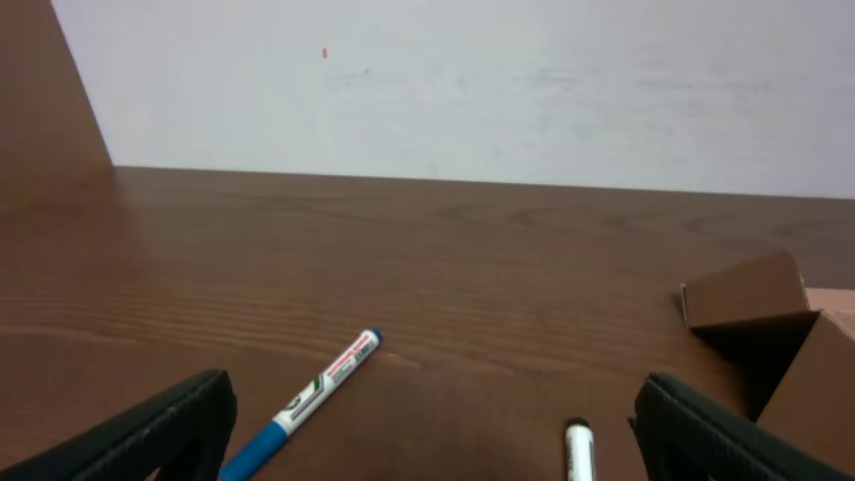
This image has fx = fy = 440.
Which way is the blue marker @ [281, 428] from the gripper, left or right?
Confirmed: left.
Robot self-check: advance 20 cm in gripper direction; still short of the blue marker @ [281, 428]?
No
